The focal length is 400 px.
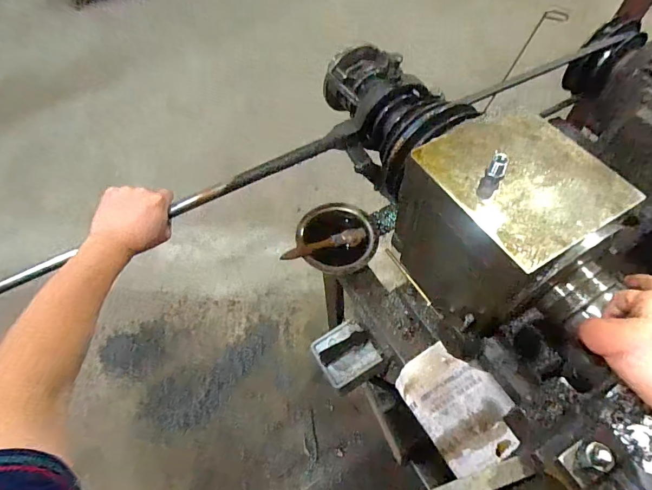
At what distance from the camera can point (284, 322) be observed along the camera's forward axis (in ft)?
4.64

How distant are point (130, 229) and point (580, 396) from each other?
53.5 cm

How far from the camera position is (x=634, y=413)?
0.37 m

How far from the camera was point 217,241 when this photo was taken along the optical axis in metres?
1.58

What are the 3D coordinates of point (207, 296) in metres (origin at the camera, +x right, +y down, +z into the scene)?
(-0.439, 0.190, 1.485)

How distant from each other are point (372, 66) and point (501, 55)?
180.6cm

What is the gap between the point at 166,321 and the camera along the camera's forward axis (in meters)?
1.43

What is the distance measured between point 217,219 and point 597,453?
145.9 centimetres

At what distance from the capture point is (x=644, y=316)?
31.4 centimetres

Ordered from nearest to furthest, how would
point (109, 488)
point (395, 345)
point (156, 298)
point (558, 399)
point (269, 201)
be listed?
point (558, 399) < point (395, 345) < point (109, 488) < point (156, 298) < point (269, 201)

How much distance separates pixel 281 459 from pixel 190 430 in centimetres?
29.9

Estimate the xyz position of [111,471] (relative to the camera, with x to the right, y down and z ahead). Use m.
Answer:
(-0.616, 0.649, 1.148)

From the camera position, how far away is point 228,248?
156.8 cm

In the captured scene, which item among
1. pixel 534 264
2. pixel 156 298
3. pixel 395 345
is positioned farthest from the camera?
pixel 156 298

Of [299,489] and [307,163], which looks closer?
[299,489]

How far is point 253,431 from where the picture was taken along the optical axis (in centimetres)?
122.4

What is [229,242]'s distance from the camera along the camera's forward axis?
158.2cm

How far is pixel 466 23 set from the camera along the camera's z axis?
1995 millimetres

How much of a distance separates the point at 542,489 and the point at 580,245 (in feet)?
0.76

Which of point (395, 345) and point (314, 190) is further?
point (314, 190)

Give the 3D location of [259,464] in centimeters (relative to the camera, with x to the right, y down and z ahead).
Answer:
(-19.7, 64.4, 117.6)

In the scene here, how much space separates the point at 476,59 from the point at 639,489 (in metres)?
2.12

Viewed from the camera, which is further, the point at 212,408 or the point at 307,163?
the point at 307,163
